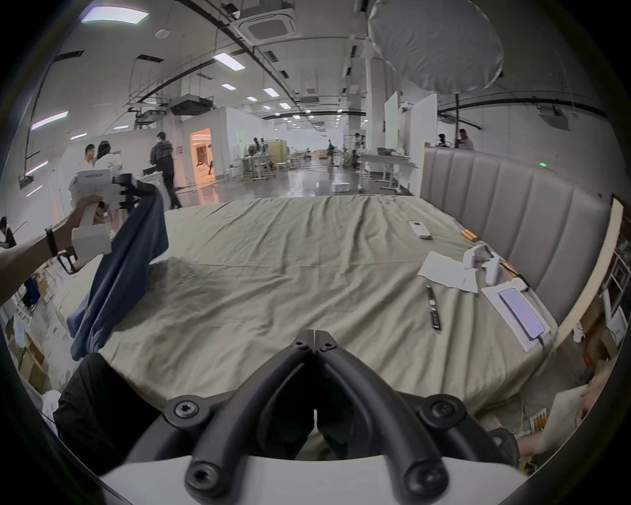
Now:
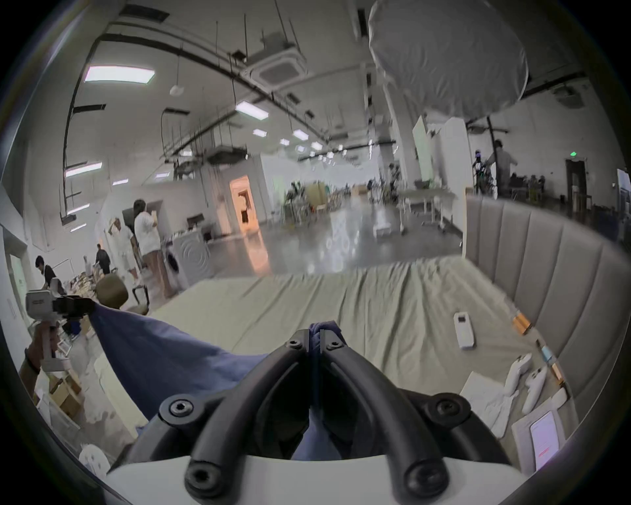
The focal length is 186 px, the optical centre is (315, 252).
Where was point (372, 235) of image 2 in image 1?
[330, 190]
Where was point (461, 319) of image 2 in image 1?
[416, 223]
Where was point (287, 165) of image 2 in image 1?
[251, 121]
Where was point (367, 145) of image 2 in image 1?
[335, 112]
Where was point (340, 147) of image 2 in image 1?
[308, 111]
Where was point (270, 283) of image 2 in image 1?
[238, 204]
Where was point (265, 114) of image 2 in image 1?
[242, 67]
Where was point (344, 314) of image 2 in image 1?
[313, 216]
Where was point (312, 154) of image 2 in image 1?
[277, 114]
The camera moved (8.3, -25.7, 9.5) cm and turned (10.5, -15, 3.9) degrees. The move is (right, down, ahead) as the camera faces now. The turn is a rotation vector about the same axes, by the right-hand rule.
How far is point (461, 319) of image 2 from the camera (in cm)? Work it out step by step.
Same point in image 1: (416, 223)
Lens distortion: too large to triangulate
Depth ≈ 47.5 cm
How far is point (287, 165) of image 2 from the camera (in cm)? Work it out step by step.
Same point in image 1: (251, 121)
Lens distortion: too large to triangulate
Depth ≈ 752.3 cm
